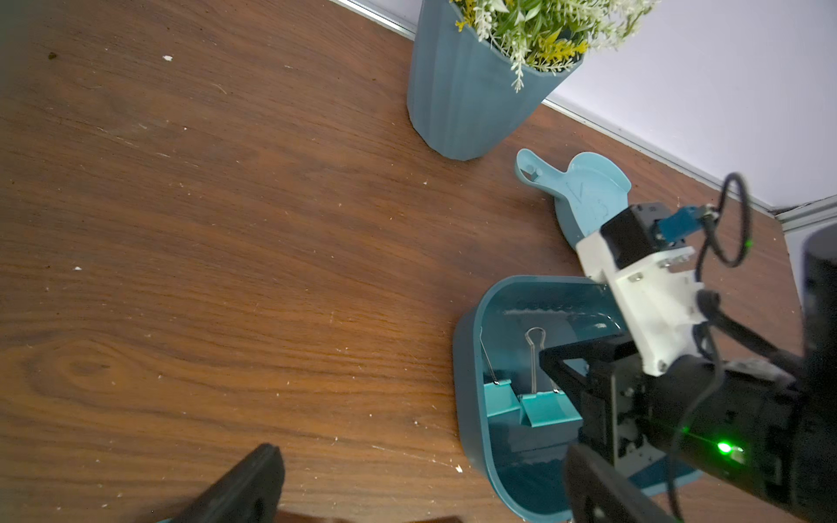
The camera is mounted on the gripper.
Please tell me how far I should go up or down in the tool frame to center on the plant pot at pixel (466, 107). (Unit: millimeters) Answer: The up/down move of the end effector in its own frame that lines it up with the plant pot at pixel (466, 107) is 96 mm up.
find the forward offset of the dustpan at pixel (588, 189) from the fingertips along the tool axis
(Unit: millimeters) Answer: Along where the gripper points, the separation between its tips and the dustpan at pixel (588, 189) is 325 mm.
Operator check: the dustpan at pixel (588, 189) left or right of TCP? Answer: The dustpan at pixel (588, 189) is positioned to the gripper's right.
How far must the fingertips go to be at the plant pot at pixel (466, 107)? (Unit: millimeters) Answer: The straight-line distance between the gripper tips and the plant pot at pixel (466, 107) is 246 mm.
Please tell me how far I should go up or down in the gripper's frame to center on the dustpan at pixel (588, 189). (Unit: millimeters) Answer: For the arm to point straight at the dustpan at pixel (588, 189), its up/down shift in the gripper's own frame is 11 mm up.
